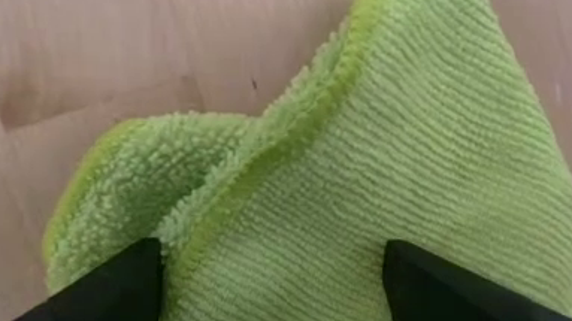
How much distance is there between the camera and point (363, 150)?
0.344 feet

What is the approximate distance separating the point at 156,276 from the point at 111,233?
18mm

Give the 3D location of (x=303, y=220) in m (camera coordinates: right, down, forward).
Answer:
(0.004, 0.013, 0.105)

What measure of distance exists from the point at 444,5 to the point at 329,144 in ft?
0.127

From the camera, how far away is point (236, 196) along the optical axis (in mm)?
101

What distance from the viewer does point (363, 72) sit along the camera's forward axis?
103mm

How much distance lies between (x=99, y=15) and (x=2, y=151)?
40 millimetres

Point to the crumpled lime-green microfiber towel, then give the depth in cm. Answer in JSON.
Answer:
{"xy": [360, 253], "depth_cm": 10.8}

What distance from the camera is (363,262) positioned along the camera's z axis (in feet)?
0.357

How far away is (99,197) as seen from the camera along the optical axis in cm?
9.8

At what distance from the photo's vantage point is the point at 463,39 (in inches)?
4.31

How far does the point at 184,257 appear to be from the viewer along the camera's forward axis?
0.327 ft

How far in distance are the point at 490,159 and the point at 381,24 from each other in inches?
1.54

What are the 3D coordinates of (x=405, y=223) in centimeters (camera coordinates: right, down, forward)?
(2.6, 1.4, 11.0)

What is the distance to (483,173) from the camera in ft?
0.371
